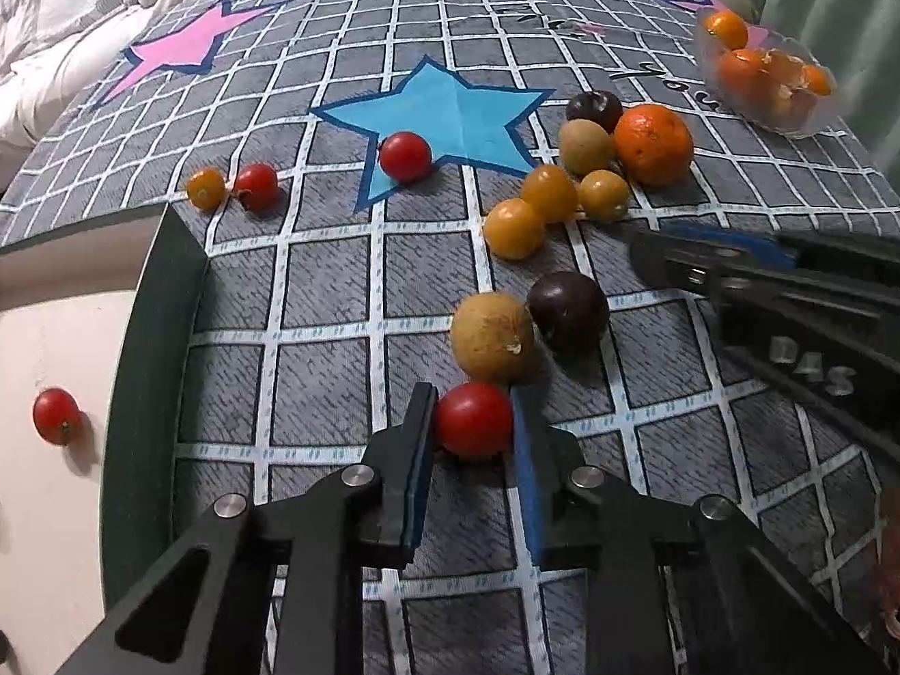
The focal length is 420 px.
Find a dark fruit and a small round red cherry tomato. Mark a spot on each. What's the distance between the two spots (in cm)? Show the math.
Dark fruit: pixel (570, 309), depth ≈ 12.7 cm
Small round red cherry tomato: pixel (475, 411), depth ≈ 10.8 cm
Gap across the image ≈ 3.9 cm
Depth gap = 12.7 - 10.8 = 1.9 cm
Straight-line distance = √(gap across the image² + depth gap²) = √(3.9² + 1.9²) = 4.3 cm
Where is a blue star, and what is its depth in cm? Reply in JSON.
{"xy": [468, 124], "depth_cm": 20.1}
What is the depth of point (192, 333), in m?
0.135
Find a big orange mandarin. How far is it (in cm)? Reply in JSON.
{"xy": [653, 143], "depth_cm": 16.4}
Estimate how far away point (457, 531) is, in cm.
10.7
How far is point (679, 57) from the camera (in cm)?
27.0
